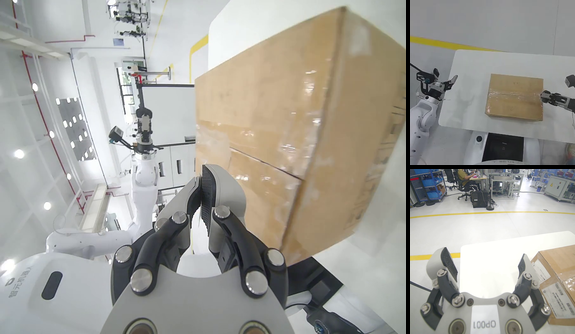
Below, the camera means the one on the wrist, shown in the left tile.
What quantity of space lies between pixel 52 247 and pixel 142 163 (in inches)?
14.52

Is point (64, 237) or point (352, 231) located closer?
point (352, 231)

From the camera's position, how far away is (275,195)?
164mm

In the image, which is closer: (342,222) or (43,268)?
(342,222)

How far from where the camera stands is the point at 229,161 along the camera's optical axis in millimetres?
252

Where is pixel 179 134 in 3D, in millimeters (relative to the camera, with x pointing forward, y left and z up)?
(1055, 138, 241)

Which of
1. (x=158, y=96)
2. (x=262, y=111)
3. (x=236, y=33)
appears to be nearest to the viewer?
(x=262, y=111)

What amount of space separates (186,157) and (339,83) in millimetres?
1054

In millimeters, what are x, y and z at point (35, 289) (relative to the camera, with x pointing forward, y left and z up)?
(273, 316, -225)

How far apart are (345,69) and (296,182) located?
0.095 metres

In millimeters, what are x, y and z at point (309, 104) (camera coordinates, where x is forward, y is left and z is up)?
(118, -86, 52)

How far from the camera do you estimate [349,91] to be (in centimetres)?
11.2

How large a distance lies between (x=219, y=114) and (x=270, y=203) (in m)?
0.168

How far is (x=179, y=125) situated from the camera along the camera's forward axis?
1.029 m

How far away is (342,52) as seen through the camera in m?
0.096

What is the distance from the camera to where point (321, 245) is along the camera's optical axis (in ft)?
0.631

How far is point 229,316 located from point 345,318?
2.446ft

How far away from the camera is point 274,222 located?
0.171 m

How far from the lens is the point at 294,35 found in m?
0.115

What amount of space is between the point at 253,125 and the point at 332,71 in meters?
0.090

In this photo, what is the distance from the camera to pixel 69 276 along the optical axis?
33.5 centimetres

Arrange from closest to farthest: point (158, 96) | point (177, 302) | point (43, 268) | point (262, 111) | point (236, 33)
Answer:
point (177, 302) < point (262, 111) < point (43, 268) < point (236, 33) < point (158, 96)
